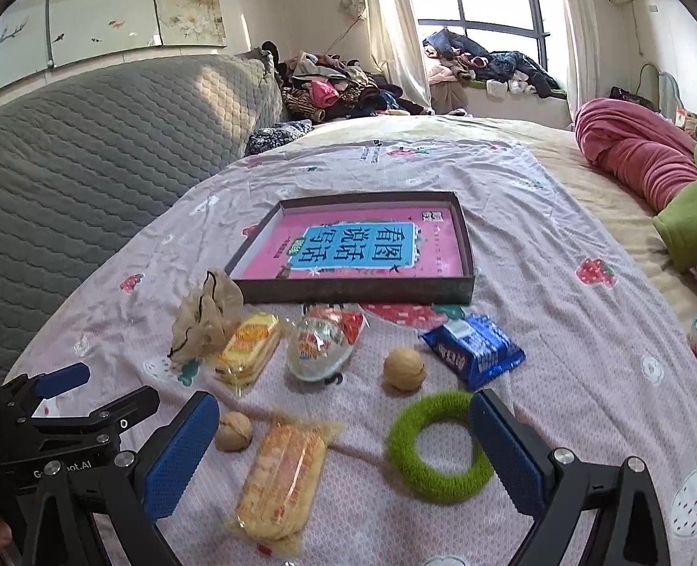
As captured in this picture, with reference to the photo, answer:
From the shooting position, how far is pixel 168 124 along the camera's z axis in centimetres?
79.7

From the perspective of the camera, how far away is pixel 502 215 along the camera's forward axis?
0.43 metres

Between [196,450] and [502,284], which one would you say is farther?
[502,284]

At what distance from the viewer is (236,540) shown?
0.13m

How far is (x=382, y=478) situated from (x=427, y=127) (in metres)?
1.29

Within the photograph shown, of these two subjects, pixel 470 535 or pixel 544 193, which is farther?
pixel 544 193

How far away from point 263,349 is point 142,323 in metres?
0.22

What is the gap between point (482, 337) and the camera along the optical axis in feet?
0.75

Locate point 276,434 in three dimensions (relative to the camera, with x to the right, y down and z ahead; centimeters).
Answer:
(-4.8, 10.0, 17.8)

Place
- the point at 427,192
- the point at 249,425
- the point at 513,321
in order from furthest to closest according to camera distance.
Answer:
the point at 427,192 > the point at 513,321 > the point at 249,425

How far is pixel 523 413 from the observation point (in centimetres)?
17.9

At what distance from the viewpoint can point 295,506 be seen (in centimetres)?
13.8

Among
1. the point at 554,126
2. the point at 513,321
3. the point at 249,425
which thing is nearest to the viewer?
the point at 249,425

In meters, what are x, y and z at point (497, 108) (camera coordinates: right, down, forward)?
(1.346, -1.620, 2.165)

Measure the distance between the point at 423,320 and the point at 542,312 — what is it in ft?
0.42

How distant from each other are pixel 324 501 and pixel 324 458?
0.03 m

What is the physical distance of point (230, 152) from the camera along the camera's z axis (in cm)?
111.1

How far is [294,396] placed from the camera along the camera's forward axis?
0.23 meters

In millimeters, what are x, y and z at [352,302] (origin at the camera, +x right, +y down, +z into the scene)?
(4, 21, 331)

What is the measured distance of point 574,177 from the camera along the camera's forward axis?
57.1cm

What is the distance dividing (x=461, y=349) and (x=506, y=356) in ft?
0.14

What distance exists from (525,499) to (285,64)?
7.915 feet

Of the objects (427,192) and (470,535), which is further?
(427,192)
